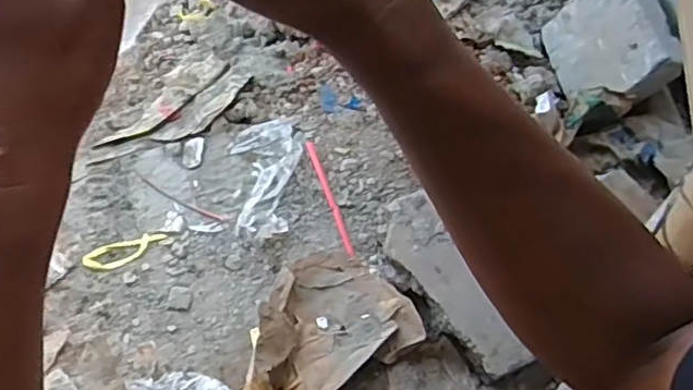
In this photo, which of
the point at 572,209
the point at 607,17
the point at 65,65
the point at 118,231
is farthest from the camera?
the point at 607,17

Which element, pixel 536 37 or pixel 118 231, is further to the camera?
pixel 536 37

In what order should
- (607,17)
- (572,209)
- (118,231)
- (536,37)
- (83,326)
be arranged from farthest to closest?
(536,37), (607,17), (118,231), (83,326), (572,209)

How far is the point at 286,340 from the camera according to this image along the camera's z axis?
2.713 feet

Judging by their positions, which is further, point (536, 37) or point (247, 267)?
point (536, 37)

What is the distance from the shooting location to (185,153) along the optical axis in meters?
1.048

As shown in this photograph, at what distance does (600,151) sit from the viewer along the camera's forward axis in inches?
43.79

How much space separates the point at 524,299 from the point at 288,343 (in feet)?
1.767

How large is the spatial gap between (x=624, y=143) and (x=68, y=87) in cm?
106.6

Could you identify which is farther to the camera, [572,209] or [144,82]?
[144,82]

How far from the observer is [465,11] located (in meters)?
1.289

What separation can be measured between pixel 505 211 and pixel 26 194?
215mm

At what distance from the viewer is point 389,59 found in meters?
0.299

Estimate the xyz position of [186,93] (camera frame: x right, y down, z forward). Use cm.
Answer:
(-27.6, -17.6, 112.1)

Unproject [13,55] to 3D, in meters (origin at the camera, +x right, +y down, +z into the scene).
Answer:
(-0.117, -0.049, 0.227)

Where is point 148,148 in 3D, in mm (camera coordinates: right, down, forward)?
(-322, -75, 1054)

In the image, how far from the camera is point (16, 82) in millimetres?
228

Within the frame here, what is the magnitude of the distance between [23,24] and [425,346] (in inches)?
28.87

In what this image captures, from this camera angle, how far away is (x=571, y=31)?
1.231m

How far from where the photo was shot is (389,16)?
0.956 feet

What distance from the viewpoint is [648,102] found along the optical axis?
1.122m

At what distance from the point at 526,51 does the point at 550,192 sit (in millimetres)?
1030

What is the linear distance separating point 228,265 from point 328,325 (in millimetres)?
177
